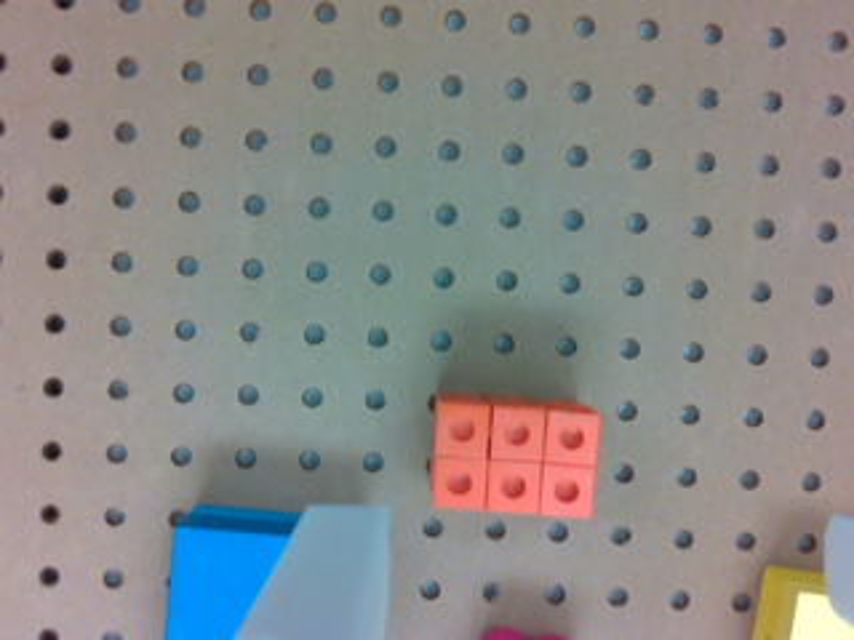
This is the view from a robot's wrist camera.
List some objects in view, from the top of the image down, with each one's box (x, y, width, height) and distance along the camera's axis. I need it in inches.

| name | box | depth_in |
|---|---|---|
| orange cube block | [435, 392, 56, 67] | 11.3 |
| orange cube block | [486, 395, 61, 66] | 11.2 |
| orange cube block | [544, 400, 56, 67] | 11.4 |
| orange cube block | [430, 456, 56, 53] | 11.3 |
| orange cube block | [486, 461, 56, 54] | 11.3 |
| orange cube block | [539, 464, 56, 56] | 11.3 |
| blue block | [165, 504, 134, 136] | 11.4 |
| yellow block | [753, 565, 101, 75] | 11.9 |

